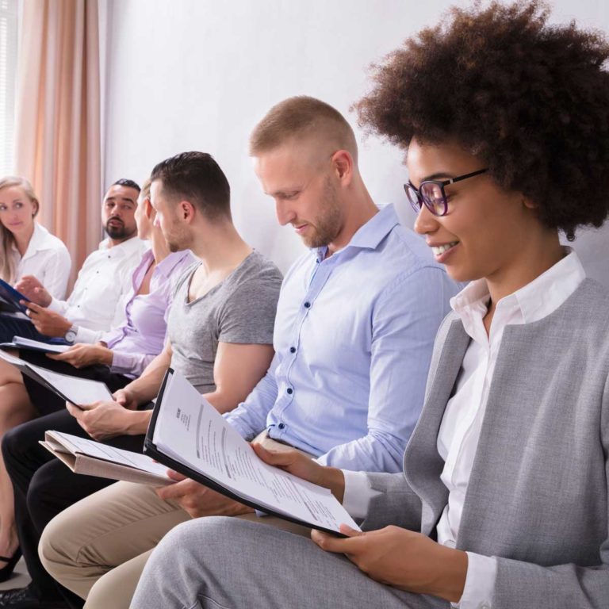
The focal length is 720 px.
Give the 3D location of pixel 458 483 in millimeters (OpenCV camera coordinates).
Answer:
(231, 268, 1084)

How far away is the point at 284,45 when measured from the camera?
8.10 ft

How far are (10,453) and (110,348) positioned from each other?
26.5 inches

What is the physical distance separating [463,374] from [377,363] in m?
0.32

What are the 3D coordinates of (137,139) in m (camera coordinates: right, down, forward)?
(-0.85, -0.84, 3.67)

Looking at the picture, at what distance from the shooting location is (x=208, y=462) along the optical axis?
0.96 metres

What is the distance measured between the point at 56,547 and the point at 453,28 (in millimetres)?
1353

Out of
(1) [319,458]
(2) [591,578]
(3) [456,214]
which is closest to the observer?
(2) [591,578]

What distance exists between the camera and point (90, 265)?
349cm

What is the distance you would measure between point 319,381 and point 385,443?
10.2 inches

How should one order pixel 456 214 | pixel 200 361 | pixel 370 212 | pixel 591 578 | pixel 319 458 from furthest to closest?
pixel 200 361 > pixel 370 212 > pixel 319 458 > pixel 456 214 > pixel 591 578

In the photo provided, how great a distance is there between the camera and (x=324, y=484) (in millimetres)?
1253

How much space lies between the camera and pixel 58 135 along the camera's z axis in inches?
161

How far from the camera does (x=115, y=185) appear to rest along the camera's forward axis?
3443 millimetres

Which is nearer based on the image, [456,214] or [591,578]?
[591,578]

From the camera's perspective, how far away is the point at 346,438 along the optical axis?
5.16ft

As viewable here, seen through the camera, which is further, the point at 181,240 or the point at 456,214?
the point at 181,240

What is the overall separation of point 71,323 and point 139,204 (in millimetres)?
545

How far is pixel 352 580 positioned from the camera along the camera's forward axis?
37.7 inches

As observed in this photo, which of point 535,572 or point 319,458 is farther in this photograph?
point 319,458

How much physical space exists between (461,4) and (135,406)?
1483 millimetres

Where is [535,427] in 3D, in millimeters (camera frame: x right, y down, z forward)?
(301, 160, 941)

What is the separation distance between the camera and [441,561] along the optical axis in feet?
3.03
